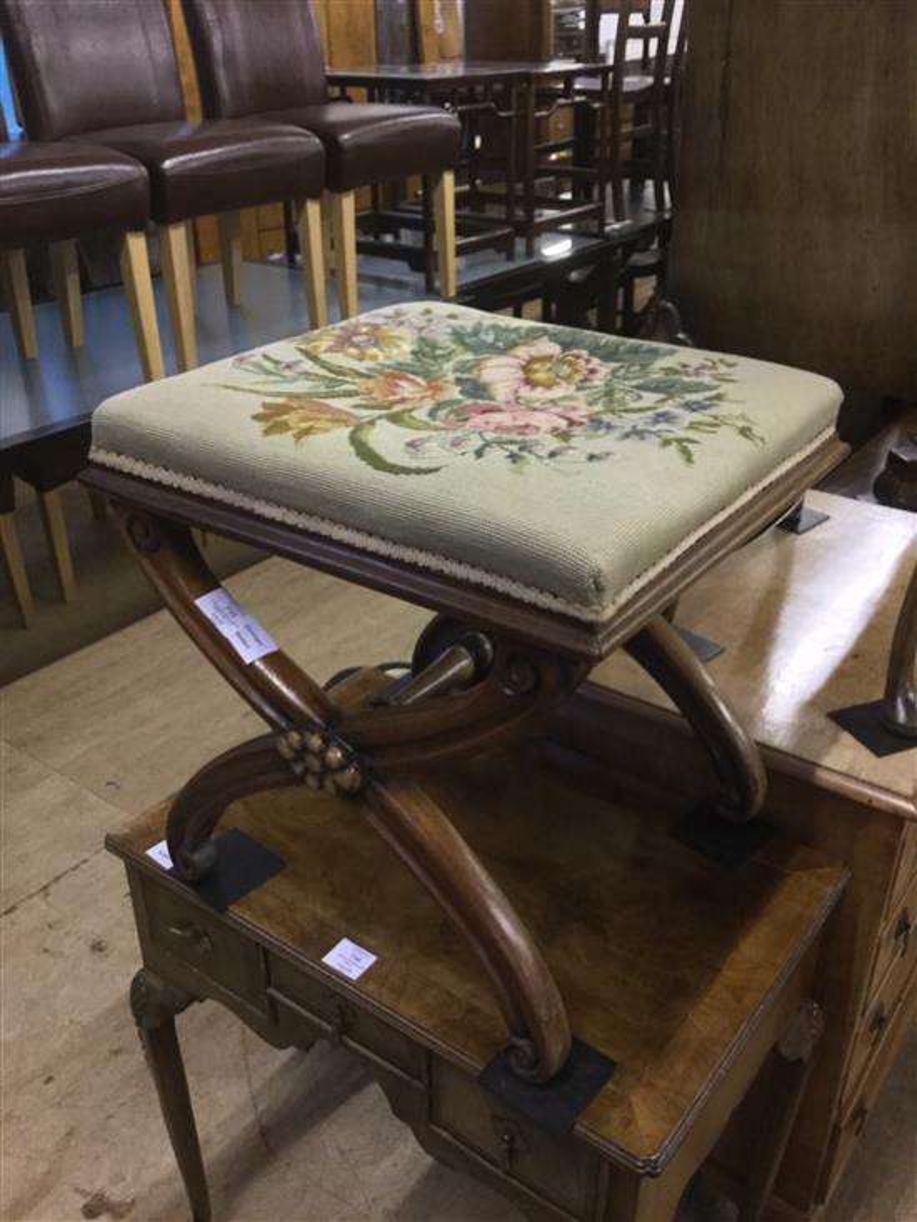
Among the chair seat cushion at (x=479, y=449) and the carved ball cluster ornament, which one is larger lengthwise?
The chair seat cushion
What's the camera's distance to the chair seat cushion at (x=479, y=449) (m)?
1.30 meters
